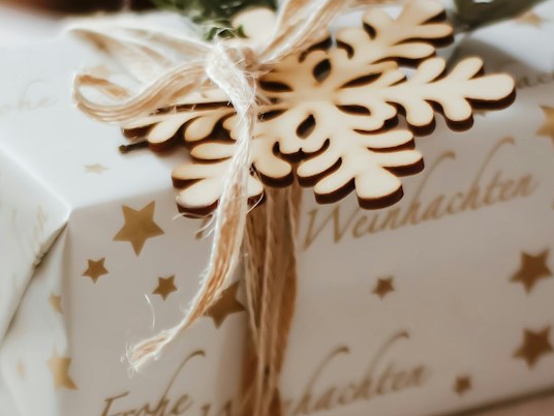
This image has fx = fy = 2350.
### Need the carved snowflake cutout seen at 334,111's length.
~8.4 cm

